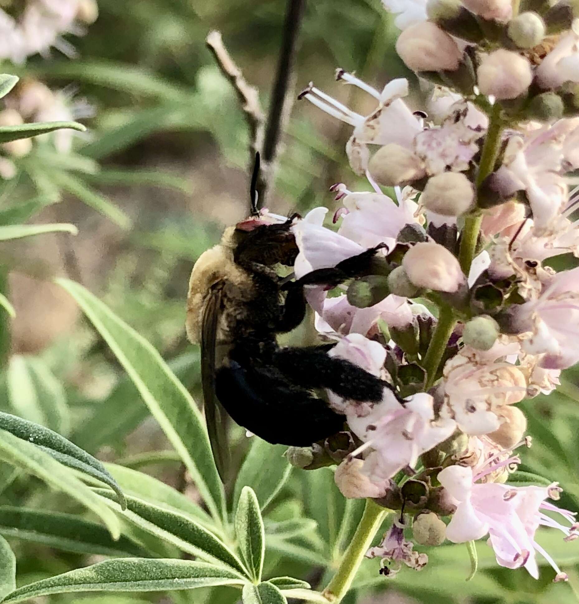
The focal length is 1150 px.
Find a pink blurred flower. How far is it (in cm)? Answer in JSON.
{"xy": [503, 517], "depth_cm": 7.3}
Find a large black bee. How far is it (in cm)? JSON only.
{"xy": [252, 343], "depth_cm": 8.1}
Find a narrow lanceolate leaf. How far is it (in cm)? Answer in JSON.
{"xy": [158, 395], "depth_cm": 8.6}
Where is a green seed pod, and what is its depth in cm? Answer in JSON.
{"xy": [367, 290], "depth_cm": 7.1}
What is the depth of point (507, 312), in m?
0.069
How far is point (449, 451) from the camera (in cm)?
7.3
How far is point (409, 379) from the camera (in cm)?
7.2
